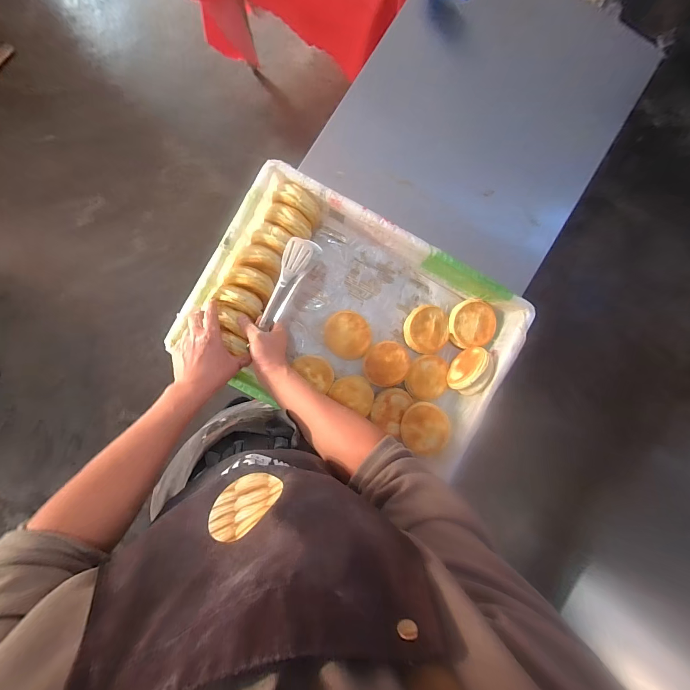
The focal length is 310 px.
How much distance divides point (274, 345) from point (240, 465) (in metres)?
0.223

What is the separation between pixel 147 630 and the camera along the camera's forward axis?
0.712ft

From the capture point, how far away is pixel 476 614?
212mm

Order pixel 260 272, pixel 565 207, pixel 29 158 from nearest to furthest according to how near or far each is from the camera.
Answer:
1. pixel 260 272
2. pixel 565 207
3. pixel 29 158

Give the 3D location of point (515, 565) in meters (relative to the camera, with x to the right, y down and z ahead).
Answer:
(0.932, 1.205, 1.698)

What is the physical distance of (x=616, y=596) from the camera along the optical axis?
142.7 centimetres

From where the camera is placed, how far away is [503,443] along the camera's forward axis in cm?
182.6

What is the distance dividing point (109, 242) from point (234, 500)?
168.2 centimetres

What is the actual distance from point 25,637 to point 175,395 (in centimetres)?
27.4

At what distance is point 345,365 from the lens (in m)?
0.706

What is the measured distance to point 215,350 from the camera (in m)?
0.518

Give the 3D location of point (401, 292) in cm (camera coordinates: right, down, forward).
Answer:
(13.0, -12.1, 71.3)

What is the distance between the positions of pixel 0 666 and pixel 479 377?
0.659 m

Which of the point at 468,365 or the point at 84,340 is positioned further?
the point at 84,340

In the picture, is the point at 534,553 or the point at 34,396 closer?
the point at 34,396

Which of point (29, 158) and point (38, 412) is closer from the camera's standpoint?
point (29, 158)

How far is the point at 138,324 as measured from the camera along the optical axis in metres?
1.661

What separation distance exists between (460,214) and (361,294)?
44.6 cm

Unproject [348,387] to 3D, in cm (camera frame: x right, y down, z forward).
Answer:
(0.8, 8.9, 65.2)

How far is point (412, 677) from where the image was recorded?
191 millimetres

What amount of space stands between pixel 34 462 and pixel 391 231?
1.972 m

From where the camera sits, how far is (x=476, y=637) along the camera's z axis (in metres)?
0.203

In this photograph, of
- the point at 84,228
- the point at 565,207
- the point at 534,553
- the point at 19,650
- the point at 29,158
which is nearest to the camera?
the point at 19,650
